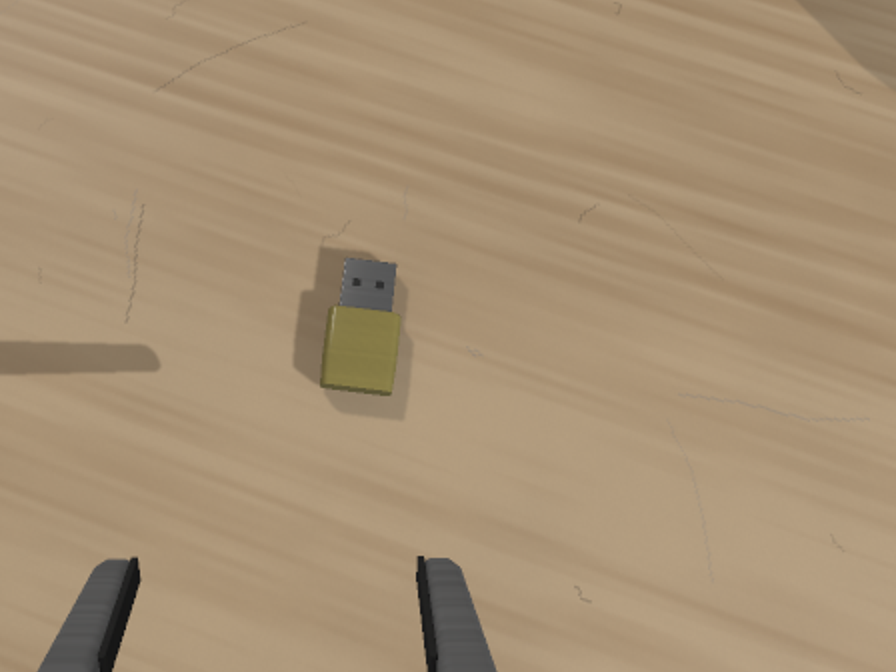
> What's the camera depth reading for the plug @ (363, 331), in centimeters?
18.1
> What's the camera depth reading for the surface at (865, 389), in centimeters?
18.6
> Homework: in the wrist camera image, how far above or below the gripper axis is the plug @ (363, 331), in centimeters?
0.8 up
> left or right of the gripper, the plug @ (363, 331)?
right
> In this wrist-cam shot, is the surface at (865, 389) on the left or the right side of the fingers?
right
